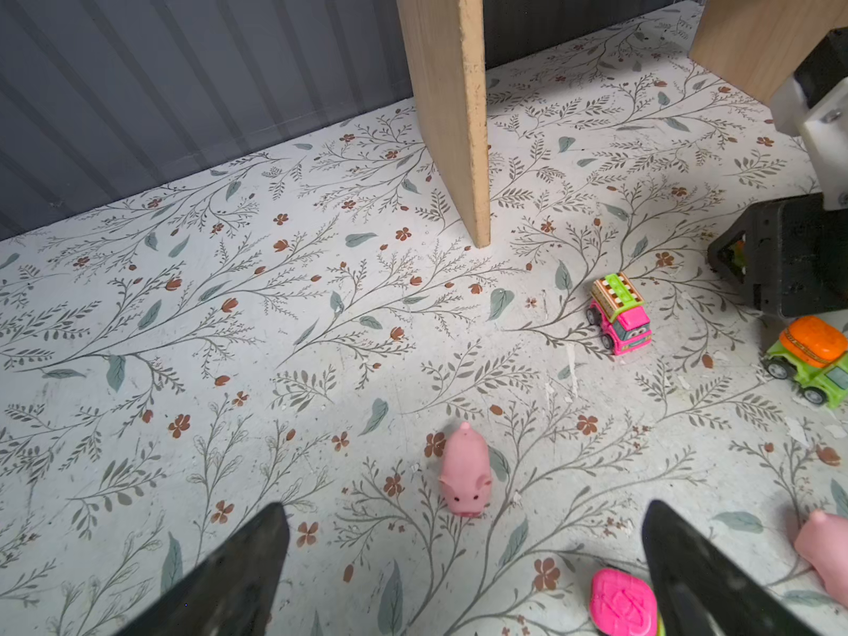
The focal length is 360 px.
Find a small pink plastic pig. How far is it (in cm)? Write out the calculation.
Pixel: (465, 473)
Opposite edges: (441, 466), (492, 472)
Span in the image = sqrt((492 - 441)^2 + (472 - 466)^2) = 51 px
Actual span: about 3.1 cm
Depth = focal length * actual span / span in the image = 360 * 3.1 / 51 = 21.9 cm
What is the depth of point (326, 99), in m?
0.497
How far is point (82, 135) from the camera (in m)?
0.411
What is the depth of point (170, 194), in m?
0.429
